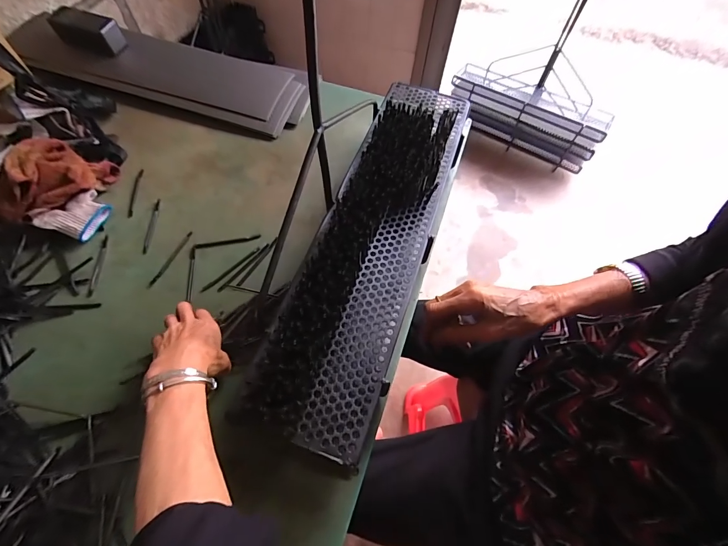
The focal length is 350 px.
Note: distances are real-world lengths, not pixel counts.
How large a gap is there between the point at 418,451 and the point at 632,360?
0.331m

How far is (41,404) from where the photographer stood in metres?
0.432

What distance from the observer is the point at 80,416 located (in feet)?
1.409

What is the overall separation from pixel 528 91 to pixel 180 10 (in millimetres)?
1363

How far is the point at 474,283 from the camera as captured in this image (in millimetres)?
376

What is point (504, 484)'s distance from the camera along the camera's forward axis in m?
0.435

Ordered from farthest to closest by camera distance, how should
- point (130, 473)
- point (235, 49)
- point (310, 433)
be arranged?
point (235, 49) → point (130, 473) → point (310, 433)

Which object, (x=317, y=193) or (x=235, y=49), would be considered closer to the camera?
(x=317, y=193)

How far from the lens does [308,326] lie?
37.1cm

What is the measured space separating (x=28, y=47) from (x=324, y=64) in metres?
1.594

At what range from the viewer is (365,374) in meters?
0.386

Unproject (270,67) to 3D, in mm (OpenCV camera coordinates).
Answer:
(-203, -445, 757)

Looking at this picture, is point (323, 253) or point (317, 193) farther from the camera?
point (317, 193)

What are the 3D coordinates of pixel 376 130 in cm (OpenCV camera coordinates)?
(1.8, -20.8, 51.1)

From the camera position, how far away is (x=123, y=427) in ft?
1.412

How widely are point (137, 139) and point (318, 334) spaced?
1.934 ft

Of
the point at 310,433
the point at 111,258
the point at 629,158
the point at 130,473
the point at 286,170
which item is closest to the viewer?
the point at 310,433

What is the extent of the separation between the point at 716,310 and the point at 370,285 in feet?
0.999

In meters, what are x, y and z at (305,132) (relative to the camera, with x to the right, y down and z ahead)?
(-0.114, -0.275, 0.684)

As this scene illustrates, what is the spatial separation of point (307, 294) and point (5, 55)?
0.641 meters

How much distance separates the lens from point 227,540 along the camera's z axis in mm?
200

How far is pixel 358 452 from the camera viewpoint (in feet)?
1.148

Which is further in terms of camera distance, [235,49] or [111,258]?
[235,49]
